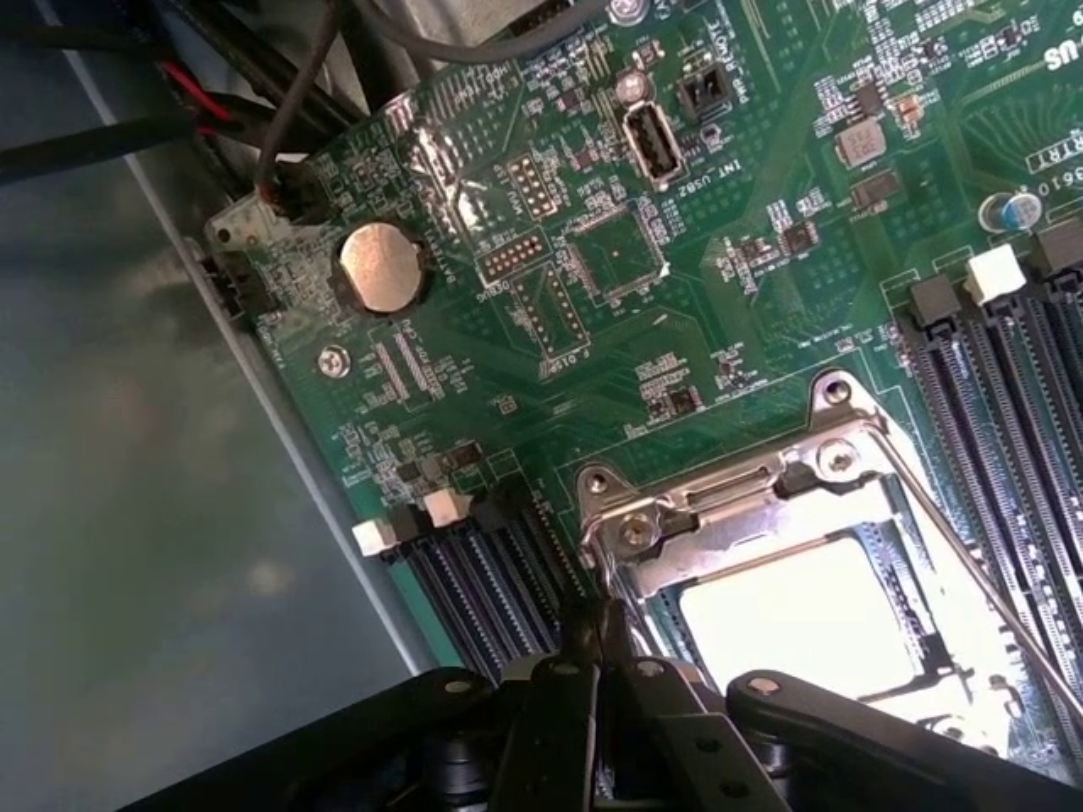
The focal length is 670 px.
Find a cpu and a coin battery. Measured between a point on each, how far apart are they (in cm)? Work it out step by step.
Cpu: pixel (809, 618), depth: about 14.7 cm
Coin battery: pixel (383, 268), depth: about 15.0 cm
Gap across the image: about 12.3 cm
Depth gap = 15.0 - 14.7 = 0.3 cm
Total distance = sqrt(gap across the image^2 + depth gap^2) = sqrt(12.3^2 + 0.3^2) = 12.3 cm
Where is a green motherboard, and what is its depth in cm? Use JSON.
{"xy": [559, 339], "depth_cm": 15.1}
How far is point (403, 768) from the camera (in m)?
0.09
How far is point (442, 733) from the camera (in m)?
0.09
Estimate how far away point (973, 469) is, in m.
0.14
